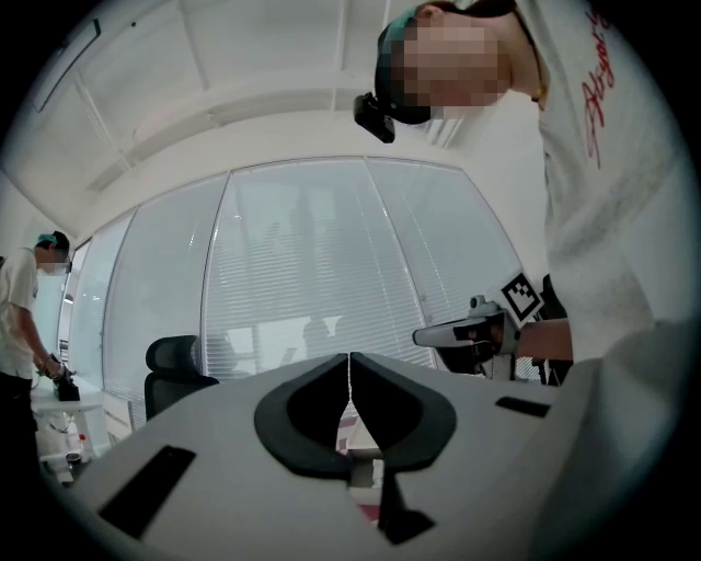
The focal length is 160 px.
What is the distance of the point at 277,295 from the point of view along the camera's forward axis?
2.488 feet

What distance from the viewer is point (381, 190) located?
1.094 metres

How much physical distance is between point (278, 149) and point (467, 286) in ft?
5.883

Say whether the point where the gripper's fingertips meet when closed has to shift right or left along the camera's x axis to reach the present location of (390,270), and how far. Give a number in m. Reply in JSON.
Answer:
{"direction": "right", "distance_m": 0.216}

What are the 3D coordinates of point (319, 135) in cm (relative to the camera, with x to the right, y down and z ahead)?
(-28.5, -137.1, 128.8)

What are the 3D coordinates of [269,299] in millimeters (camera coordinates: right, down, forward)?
(-379, 107, 746)

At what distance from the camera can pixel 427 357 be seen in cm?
72.0

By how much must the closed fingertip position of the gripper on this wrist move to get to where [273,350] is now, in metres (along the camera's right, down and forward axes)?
(-0.347, 0.273, 0.558)

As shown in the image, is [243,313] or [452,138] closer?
[243,313]

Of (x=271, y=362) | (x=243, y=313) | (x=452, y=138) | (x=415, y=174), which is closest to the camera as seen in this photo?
(x=271, y=362)

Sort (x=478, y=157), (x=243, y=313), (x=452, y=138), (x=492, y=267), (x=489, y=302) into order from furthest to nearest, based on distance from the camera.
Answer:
(x=452, y=138) → (x=478, y=157) → (x=492, y=267) → (x=243, y=313) → (x=489, y=302)

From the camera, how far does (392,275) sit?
86.2cm

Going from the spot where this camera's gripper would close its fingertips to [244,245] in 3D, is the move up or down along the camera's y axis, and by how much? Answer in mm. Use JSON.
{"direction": "up", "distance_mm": 230}

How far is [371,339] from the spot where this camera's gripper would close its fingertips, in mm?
672

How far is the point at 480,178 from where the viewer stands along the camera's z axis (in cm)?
136.2

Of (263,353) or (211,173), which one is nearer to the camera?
(263,353)

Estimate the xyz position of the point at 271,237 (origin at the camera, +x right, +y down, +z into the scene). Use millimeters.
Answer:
(-436, -226, 863)

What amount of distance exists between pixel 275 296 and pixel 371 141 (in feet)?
5.305

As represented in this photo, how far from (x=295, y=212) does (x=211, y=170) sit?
98.9 cm

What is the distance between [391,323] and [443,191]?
1202 mm

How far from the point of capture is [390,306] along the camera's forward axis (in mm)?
800

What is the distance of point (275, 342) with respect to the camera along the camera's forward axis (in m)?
0.681

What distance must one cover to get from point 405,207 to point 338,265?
2.129 feet

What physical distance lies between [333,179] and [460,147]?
189.0cm

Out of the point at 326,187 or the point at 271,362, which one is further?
the point at 326,187

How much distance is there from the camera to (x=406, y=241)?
955 millimetres

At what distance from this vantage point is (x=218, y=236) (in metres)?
0.826
